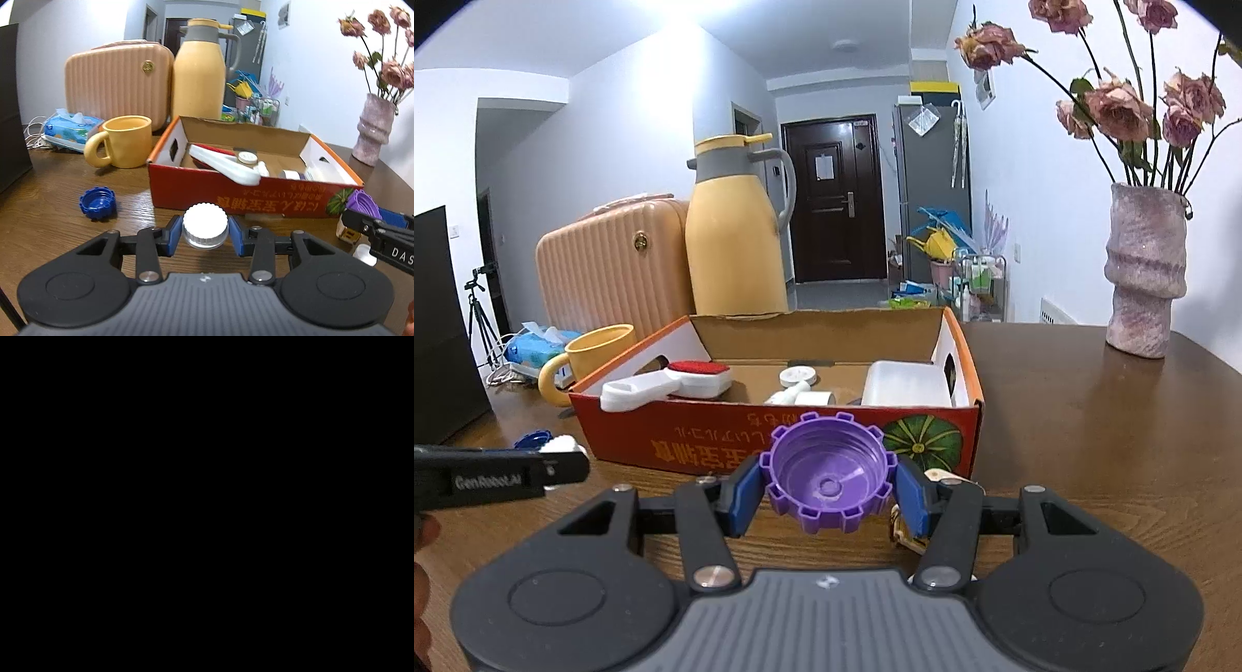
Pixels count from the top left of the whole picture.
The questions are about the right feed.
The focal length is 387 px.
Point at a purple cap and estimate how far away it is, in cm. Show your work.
Position in the image: (829, 479)
Edge pixels: (763, 475), (894, 470)
Size in the image = √((894 - 763)² + (475 - 470)²) = 131 px
Actual size ≈ 4.6 cm
Depth = focal length · actual size / size in the image = 387 · 4.6 / 131 = 13.6 cm
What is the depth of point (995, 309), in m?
1.92
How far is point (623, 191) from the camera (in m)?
2.50
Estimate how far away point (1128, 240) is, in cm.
37.7
